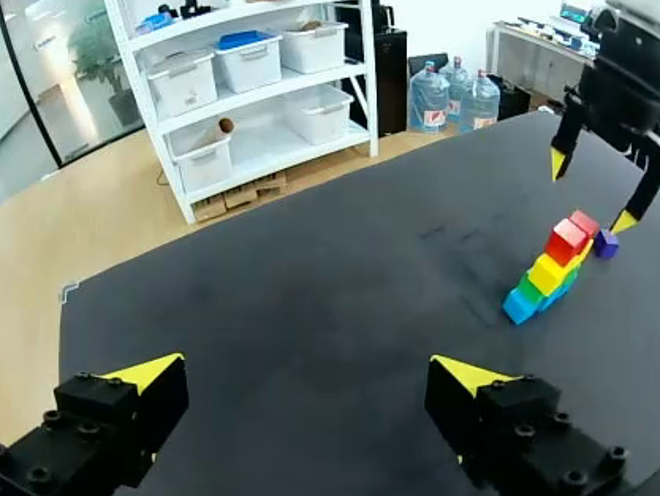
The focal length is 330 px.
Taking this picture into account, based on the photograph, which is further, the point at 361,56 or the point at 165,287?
the point at 361,56

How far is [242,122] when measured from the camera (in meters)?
1.84

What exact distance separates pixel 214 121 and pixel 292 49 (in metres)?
0.51

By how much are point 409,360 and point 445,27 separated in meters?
2.62

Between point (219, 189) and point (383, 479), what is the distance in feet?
4.98

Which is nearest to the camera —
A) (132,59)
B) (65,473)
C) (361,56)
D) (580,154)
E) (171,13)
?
(65,473)

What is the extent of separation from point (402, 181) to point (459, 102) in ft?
5.63

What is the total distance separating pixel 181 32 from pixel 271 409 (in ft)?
4.46

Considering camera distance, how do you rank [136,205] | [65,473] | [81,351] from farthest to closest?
[136,205] → [81,351] → [65,473]

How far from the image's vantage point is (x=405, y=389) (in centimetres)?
29.6

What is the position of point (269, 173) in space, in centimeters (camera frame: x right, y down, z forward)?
(-29.9, -37.3, 162.5)

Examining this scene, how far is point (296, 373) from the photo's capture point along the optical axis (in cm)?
31.5

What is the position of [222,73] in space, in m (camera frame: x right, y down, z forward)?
(-0.480, -0.795, 1.315)

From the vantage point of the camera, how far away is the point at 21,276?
1370 millimetres

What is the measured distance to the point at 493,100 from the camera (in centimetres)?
171.9

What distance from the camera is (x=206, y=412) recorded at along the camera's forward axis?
11.21 inches

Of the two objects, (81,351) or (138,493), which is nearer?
(138,493)

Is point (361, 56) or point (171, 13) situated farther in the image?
point (361, 56)

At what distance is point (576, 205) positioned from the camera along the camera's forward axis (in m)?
0.46

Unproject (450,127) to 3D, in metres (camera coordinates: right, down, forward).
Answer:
(0.810, -0.788, 2.014)

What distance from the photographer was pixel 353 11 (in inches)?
56.93

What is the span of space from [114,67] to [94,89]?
0.27 metres

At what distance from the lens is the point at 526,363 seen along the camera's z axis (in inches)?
11.67
